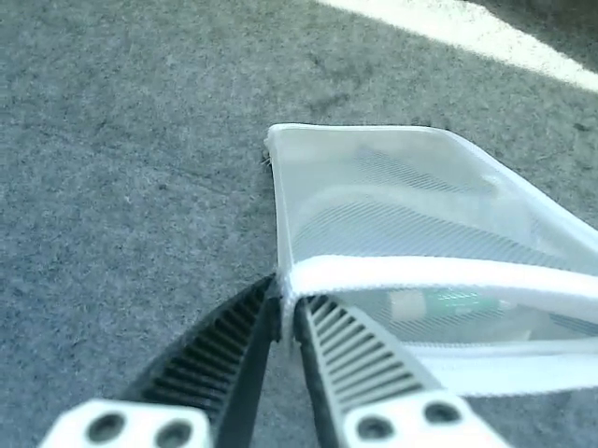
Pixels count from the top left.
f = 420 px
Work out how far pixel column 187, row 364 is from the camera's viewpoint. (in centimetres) ~9.0 centimeters
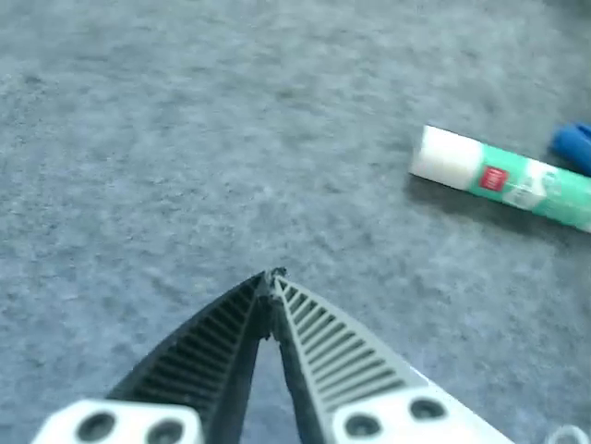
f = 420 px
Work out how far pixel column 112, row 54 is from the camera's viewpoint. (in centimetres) ~20.7 centimeters
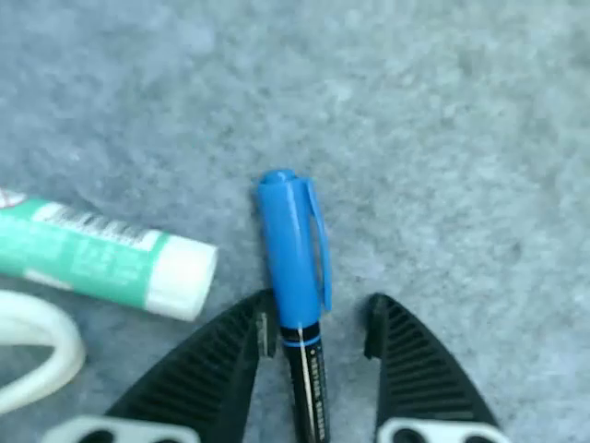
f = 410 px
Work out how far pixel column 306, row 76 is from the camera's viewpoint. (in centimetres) ~10.8 centimeters
